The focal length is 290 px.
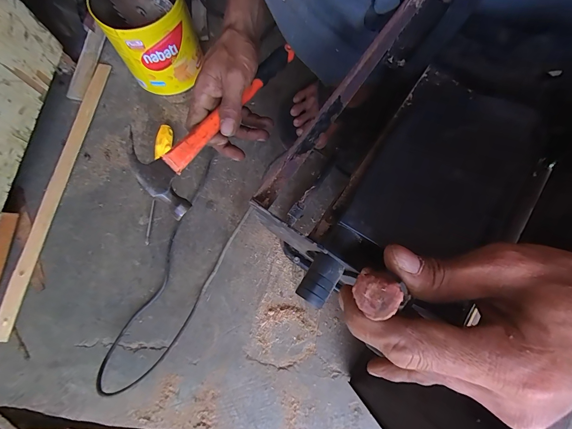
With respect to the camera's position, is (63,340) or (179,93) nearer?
(63,340)

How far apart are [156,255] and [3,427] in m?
0.369

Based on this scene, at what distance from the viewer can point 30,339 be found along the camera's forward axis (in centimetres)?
46.5

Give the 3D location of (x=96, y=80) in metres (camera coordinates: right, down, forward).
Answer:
(-0.396, -0.280, 0.593)

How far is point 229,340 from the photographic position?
1.575 feet

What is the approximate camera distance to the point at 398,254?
5.94 inches

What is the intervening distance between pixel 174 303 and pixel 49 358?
0.672ft

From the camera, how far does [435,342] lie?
0.129 metres

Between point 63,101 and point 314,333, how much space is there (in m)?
0.659

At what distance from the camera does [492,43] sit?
1.044ft

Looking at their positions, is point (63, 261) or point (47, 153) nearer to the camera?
point (63, 261)

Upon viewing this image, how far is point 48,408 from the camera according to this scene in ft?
1.488

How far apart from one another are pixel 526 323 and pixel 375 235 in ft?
0.534

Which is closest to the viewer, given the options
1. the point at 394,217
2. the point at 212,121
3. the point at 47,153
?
the point at 394,217

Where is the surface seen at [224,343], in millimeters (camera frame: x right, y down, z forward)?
(-101, 211, 478)

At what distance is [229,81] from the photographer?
30.3 centimetres

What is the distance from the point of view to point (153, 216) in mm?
524

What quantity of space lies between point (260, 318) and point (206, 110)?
338 millimetres

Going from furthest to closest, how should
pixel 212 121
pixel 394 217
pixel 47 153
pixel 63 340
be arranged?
pixel 47 153 → pixel 63 340 → pixel 212 121 → pixel 394 217

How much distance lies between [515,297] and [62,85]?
30.33 inches

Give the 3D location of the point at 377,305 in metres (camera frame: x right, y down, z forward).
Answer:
(0.043, 0.043, 0.138)

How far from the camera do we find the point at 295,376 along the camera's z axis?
1.550 ft

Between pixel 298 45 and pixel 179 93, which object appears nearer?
pixel 298 45
